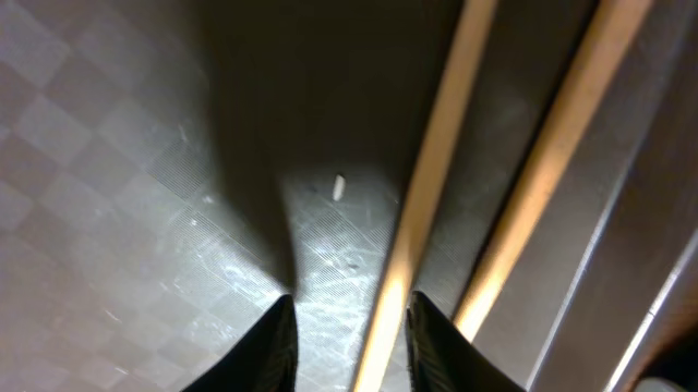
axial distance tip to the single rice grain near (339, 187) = 0.010 metres
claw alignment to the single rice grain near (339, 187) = 0.001 metres to the left, 0.036 metres up
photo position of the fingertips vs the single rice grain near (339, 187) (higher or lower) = lower
